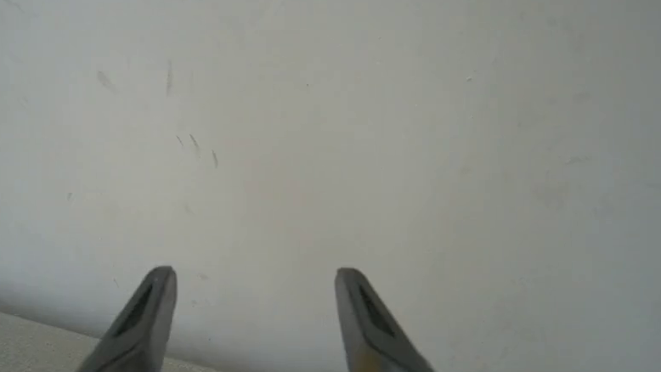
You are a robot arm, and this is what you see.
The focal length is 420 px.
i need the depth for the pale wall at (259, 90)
about 31.5cm

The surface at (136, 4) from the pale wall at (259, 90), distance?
about 10.9cm

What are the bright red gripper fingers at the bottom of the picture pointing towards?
The fingers are grey, not red.

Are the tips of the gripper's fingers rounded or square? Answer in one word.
Rounded

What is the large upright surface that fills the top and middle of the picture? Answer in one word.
Wall

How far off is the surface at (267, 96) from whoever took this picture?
about 31.6cm

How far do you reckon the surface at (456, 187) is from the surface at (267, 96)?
about 15.5cm

